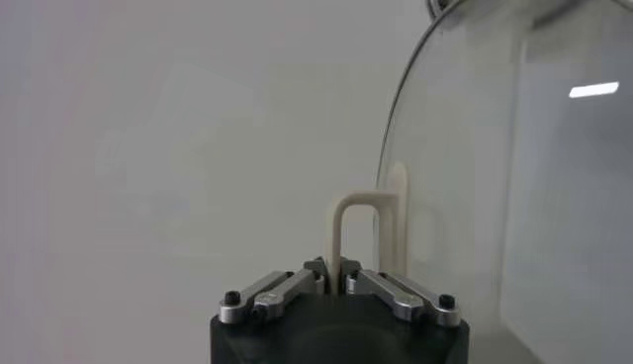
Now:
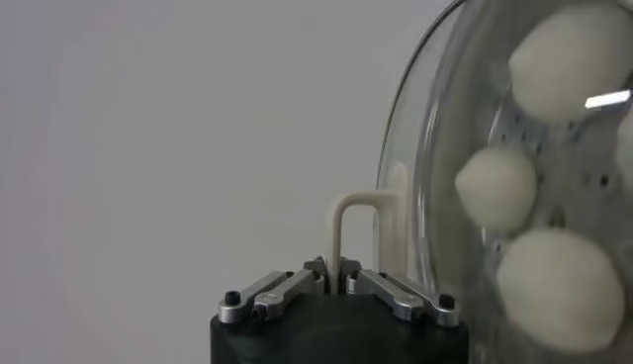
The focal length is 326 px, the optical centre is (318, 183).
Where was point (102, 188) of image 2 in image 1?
[150, 41]
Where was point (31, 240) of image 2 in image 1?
[98, 92]
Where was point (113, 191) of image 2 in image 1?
[159, 42]
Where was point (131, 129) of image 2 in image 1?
out of view
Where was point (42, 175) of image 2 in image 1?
[99, 34]
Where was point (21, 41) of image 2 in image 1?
out of view
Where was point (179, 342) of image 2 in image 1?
[228, 172]
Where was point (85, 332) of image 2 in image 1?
[150, 168]
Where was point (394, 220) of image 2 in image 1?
moved
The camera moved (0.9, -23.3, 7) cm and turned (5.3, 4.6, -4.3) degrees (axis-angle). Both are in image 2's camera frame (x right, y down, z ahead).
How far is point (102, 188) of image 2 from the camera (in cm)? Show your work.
Same point in image 1: (150, 41)
Lens distortion: small
Corrected for the turn = (150, 41) rotated by (-5.3, -4.6, 4.3) degrees = (133, 57)
Parallax in y = 57 − 188 = -131 px
Pixels from centre = 57 − 183 = -126 px
Depth = (focal length × move down − pixels from centre × move ahead) ÷ parallax = (326 × (-23.3) − (-126) × 7) ÷ (-131) = (-7595.8 − (-882)) ÷ (-131) = -6713.8 ÷ (-131) = 51.3 cm
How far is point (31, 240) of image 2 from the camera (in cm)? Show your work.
Same point in image 1: (98, 92)
Lens distortion: small
Corrected for the turn = (98, 92) rotated by (-5.3, -4.6, 4.3) degrees = (71, 102)
Parallax in y = 102 − 240 = -138 px
Pixels from centre = 102 − 183 = -81 px
Depth = (focal length × move down − pixels from centre × move ahead) ÷ parallax = (326 × (-23.3) − (-81) × 7) ÷ (-138) = (-7595.8 − (-567)) ÷ (-138) = -7028.8 ÷ (-138) = 50.9 cm
